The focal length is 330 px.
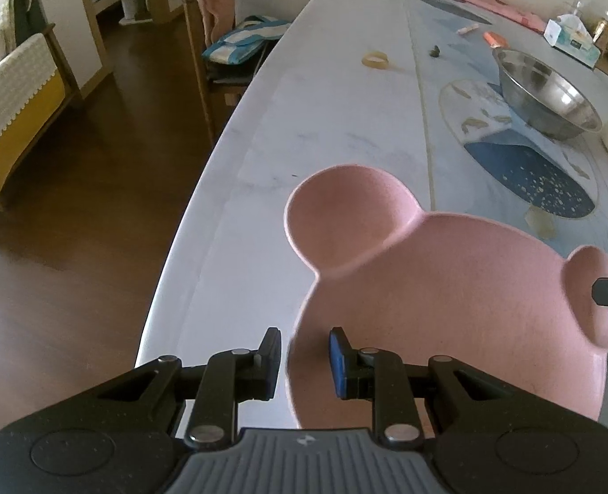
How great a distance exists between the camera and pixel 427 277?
176 millimetres

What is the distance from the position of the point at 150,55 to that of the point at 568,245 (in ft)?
7.998

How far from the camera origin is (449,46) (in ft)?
1.480

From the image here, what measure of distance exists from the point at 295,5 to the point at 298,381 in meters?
1.303

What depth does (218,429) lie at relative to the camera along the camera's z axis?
0.195ft

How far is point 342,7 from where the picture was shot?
507 mm

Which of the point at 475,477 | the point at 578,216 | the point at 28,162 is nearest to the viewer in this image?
the point at 475,477

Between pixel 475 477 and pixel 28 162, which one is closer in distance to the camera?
pixel 475 477

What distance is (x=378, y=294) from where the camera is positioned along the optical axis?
17.0cm

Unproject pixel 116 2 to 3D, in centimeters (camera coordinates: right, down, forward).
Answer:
(-192.6, -254.2, 230.4)

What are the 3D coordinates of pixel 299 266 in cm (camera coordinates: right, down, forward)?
(-0.3, 1.4, 23.1)

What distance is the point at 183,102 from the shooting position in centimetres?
150.4

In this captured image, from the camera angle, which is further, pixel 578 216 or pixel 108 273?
pixel 108 273

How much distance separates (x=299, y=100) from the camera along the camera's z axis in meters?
0.329

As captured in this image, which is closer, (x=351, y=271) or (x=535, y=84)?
(x=351, y=271)

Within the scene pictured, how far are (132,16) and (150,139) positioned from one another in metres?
2.026

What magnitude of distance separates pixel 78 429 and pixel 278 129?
11.57 inches

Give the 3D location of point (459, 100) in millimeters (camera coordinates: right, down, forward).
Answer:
(196, -186, 358)

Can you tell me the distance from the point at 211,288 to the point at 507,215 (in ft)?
0.863

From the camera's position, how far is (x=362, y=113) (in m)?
0.323

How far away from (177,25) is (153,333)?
2.791 meters

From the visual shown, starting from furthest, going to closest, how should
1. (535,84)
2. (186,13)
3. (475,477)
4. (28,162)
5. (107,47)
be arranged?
(107,47)
(28,162)
(186,13)
(535,84)
(475,477)

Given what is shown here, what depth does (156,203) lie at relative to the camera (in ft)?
3.868
